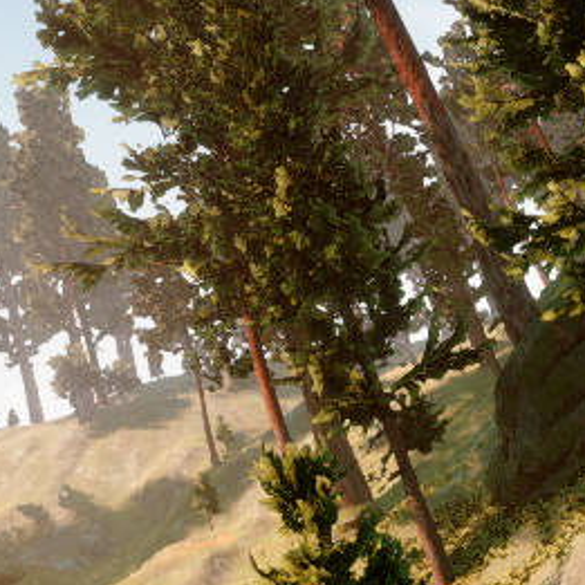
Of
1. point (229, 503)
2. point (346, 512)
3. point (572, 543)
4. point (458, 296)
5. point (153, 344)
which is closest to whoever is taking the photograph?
point (572, 543)

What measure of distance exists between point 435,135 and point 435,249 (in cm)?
1826

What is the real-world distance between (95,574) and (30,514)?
13947 mm

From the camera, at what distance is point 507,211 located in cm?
1838

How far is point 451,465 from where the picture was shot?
3806 cm

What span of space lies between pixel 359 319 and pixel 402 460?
541 cm

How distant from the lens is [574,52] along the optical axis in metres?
18.0

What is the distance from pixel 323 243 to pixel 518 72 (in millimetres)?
8866

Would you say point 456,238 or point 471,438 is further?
point 456,238

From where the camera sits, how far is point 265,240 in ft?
85.1

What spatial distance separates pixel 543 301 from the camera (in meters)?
38.4

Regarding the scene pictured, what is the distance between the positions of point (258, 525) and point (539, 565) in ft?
89.3

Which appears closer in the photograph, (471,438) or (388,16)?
(388,16)

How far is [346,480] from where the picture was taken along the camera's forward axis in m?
38.6

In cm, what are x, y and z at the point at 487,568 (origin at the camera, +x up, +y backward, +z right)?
(-836, -2277, 611)

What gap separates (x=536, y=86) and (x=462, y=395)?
29.6m

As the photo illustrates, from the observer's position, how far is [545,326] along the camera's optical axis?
84.1 feet

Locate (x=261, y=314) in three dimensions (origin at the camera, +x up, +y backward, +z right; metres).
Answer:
(-0.70, -27.25, -1.06)

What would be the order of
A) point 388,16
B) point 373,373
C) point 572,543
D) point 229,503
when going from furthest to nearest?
point 229,503, point 388,16, point 373,373, point 572,543

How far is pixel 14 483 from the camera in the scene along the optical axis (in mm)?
82022

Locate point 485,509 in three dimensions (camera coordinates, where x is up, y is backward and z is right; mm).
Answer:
(-8673, -29790, 7963)

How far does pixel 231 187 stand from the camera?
30.8 metres
